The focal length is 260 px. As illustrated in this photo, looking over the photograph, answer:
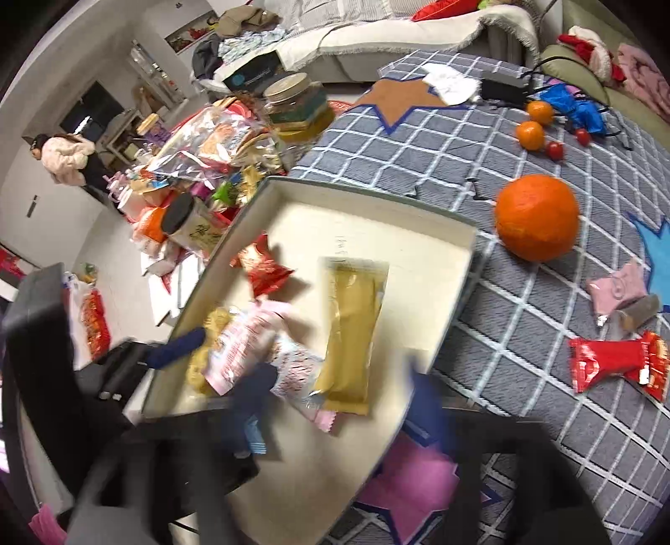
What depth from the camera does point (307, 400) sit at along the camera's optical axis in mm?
160

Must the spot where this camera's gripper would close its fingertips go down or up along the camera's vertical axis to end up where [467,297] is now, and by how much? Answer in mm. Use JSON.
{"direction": "up", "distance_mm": 29}

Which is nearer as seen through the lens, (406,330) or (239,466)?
(239,466)

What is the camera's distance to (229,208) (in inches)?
21.42

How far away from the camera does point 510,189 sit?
140mm

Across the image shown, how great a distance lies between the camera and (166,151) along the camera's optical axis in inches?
19.77

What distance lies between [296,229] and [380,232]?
3.21 inches

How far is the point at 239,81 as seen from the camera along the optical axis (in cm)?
53.4

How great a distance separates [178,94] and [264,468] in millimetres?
5462

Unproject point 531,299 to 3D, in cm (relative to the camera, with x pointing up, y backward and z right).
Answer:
(-0.9, -15.4, 14.4)

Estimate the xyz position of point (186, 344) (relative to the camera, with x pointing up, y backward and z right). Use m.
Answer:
(-0.044, -0.171, -0.117)

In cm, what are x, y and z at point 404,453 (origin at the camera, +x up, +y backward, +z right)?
(-11.4, -14.7, 4.6)

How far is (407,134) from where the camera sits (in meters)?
0.256

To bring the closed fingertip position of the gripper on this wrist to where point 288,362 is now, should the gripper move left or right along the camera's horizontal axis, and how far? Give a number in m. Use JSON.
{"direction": "left", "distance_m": 0.034}

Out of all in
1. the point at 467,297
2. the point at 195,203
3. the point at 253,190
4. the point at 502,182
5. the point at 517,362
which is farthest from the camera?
the point at 253,190

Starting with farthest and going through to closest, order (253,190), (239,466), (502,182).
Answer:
(253,190) > (502,182) > (239,466)

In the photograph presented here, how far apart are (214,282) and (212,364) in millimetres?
82

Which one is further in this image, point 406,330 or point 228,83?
point 228,83

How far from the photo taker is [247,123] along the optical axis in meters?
0.523

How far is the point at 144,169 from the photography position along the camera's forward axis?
1.716 feet

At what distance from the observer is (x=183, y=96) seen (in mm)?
3015

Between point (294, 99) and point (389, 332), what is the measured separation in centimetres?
33.6

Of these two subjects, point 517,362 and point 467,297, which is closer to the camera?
point 517,362

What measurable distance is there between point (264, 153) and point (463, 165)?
44.5 cm

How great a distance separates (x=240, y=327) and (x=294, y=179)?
14.4 centimetres

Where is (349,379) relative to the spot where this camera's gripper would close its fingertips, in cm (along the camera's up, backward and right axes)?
(-1.6, -1.4, 0.5)

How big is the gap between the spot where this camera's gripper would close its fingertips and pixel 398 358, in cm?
5.9
